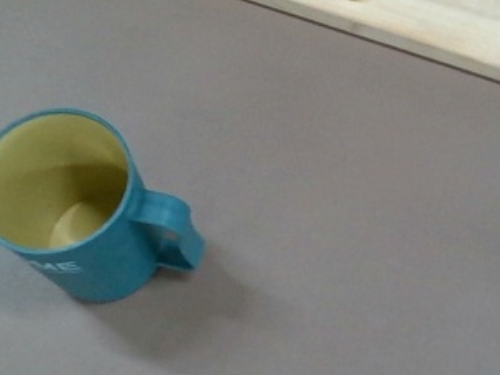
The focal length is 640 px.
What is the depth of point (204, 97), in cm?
45.1
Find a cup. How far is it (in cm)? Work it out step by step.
Location: (61, 198)
Edge pixels: (3, 130), (146, 280)
Size in the image = √((146 − 3)² + (280 − 130)²) = 207 px
Real size ≈ 11.5 cm
Distance from the camera = focal length × real size / size in the image = 640 × 11.5 / 207 = 35.6 cm
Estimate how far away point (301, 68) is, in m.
0.458
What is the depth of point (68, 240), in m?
0.394
